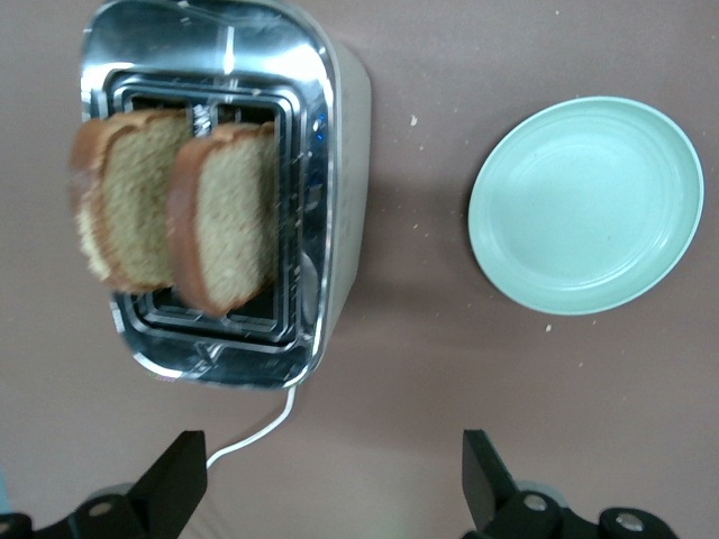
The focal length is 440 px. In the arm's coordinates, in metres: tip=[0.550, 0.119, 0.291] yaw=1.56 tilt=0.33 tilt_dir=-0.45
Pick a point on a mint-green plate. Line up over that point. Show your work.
Mint-green plate: at (588, 197)
Spot straight below the gripper: (395, 223)
Error right in the picture ~ 0.181 m
Error up in the picture ~ 0.031 m
Picture right, in the arm's axes = (cos(yaw), sin(yaw)) = (cos(1.56), sin(1.56)) = (0.011, 1.000)
Picture up, in the arm's axes = (-sin(yaw), cos(yaw)) = (-1.000, 0.011)
Move = error right * picture right + error up * picture up = 0.181 * (0.011, 1.000) + 0.031 * (-1.000, 0.011) = (-0.029, 0.181) m
New position = tip + move = (0.550, 0.119) + (-0.029, 0.181) = (0.521, 0.300) m
Distance to move = sqrt((-0.029)**2 + 0.181**2) = 0.183 m
Lined up already (within 0.02 m)? 0.183 >= 0.02, so no
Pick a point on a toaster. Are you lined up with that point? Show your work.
Toaster: at (253, 61)
Spot straight below the gripper: (395, 223)
Error right in the picture ~ -0.065 m
Error up in the picture ~ 0.139 m
Picture right, in the arm's axes = (cos(yaw), sin(yaw)) = (cos(1.56), sin(1.56)) = (0.011, 1.000)
Picture up, in the arm's axes = (-sin(yaw), cos(yaw)) = (-1.000, 0.011)
Move = error right * picture right + error up * picture up = -0.065 * (0.011, 1.000) + 0.139 * (-1.000, 0.011) = (-0.140, -0.063) m
New position = tip + move = (0.550, 0.119) + (-0.140, -0.063) = (0.410, 0.056) m
Distance to move = sqrt((-0.140)**2 + (-0.063)**2) = 0.154 m
Lined up (within 0.02 m)? 0.154 >= 0.02, so no
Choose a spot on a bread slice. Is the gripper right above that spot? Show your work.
Bread slice: at (220, 195)
Spot straight below the gripper: (395, 223)
Error right in the picture ~ -0.080 m
Error up in the picture ~ 0.071 m
Picture right, in the arm's axes = (cos(yaw), sin(yaw)) = (cos(1.56), sin(1.56)) = (0.011, 1.000)
Picture up, in the arm's axes = (-sin(yaw), cos(yaw)) = (-1.000, 0.011)
Move = error right * picture right + error up * picture up = -0.080 * (0.011, 1.000) + 0.071 * (-1.000, 0.011) = (-0.072, -0.079) m
New position = tip + move = (0.550, 0.119) + (-0.072, -0.079) = (0.478, 0.040) m
Distance to move = sqrt((-0.072)**2 + (-0.079)**2) = 0.107 m
Lined up (within 0.02 m)? 0.107 >= 0.02, so no
